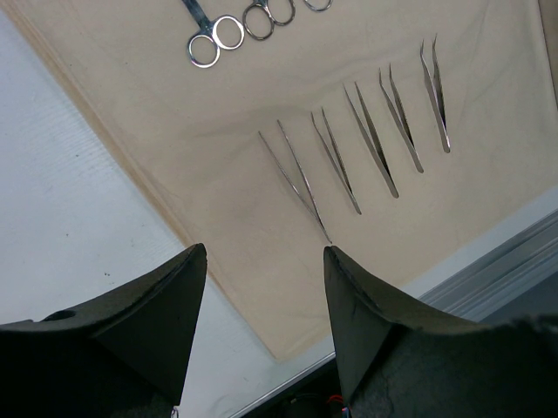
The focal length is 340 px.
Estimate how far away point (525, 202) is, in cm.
41.5
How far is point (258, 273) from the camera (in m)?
0.36
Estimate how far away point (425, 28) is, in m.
0.33
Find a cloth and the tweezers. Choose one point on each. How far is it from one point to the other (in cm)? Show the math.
Cloth: at (180, 124), depth ≈ 30.7 cm
Tweezers: at (315, 212), depth ≈ 35.9 cm
Gap in the image plane ≈ 14.9 cm
Depth gap = 35.9 - 30.7 = 5.2 cm
Straight-line distance = √(gap in the image plane² + depth gap²) = √(14.9² + 5.2²) = 15.8 cm
